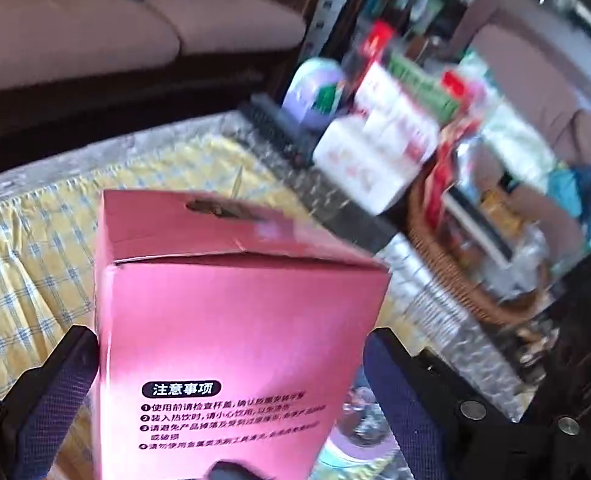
Which one is less deep in the scene, the point at x=142, y=412 or the sofa at x=2, y=9? The point at x=142, y=412, it seems.
Determine whether the point at x=78, y=288 is positioned farther from the camera than the wicker basket at x=469, y=288. Yes or no? no
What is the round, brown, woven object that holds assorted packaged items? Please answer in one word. Basket
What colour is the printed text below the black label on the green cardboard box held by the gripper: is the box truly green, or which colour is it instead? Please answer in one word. Pink
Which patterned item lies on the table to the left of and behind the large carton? A yellow checked cloth lies on the table there.
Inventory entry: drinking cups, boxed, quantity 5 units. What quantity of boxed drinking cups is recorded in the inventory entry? The recorded quantity is 5 units.
How far from the camera would you say the pink cardboard box at x=229, y=376 is? The camera is 115 millimeters from the pink cardboard box at x=229, y=376.
